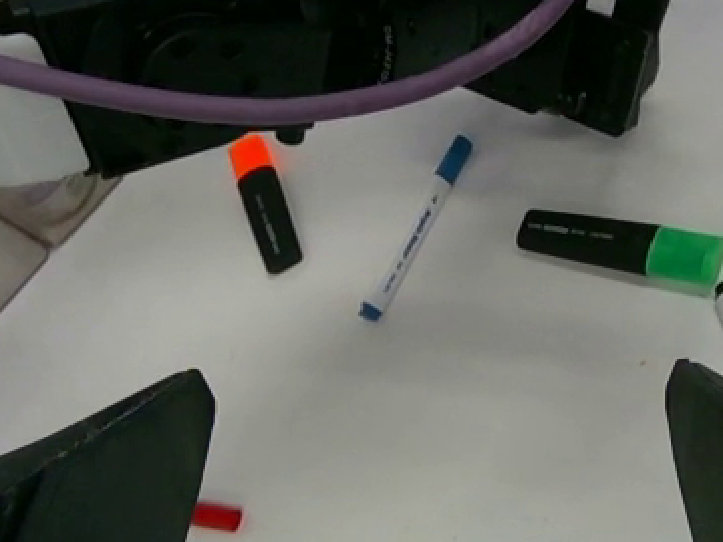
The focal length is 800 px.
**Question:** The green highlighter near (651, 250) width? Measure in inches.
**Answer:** 1.0 in

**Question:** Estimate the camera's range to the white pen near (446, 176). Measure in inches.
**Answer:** 18.0 in

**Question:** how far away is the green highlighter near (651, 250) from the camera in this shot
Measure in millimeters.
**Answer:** 379 mm

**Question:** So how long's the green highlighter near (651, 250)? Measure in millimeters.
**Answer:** 102 mm

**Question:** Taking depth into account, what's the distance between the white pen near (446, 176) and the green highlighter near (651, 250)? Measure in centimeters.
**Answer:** 13.5 cm

